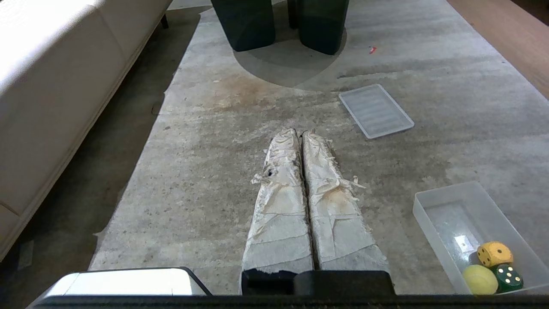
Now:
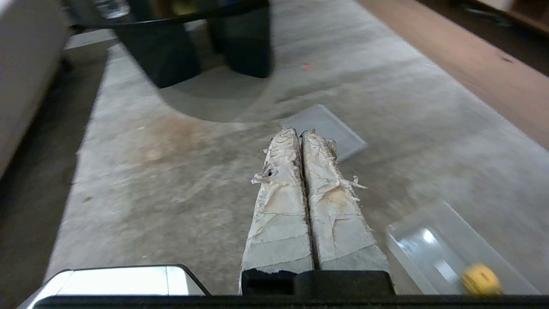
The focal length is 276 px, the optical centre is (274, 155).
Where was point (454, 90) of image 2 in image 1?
[524, 92]
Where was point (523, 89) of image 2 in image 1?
out of view
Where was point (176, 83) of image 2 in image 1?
[252, 49]
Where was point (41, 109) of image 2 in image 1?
[141, 55]
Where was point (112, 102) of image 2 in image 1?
[196, 57]
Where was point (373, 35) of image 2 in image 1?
[450, 29]
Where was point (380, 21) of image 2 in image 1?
[461, 16]
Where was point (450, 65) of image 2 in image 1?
[528, 66]
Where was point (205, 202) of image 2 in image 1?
[259, 147]
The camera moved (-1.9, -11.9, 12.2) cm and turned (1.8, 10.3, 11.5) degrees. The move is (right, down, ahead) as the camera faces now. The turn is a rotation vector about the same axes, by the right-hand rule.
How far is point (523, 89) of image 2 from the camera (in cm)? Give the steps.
Match in image 1: out of view, so can't triangulate
Depth by eye ≈ 105.2 cm
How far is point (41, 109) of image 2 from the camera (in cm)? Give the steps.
Match in image 1: (141, 55)
Lens distortion: small
Without the rotation = (141, 55) rotated by (-1.8, -10.3, -11.5) degrees = (56, 90)
Disparity in y = 90 - 109 = -19 px
Pixels from centre = 90 - 155 = -65 px
Depth = (focal length × move down - pixels from centre × move ahead) / disparity = (276 × (-11.9) - (-65) × 12.2) / (-19) = (-3284.4 - (-793)) / (-19) = -2491.4 / (-19) = 131.1 cm
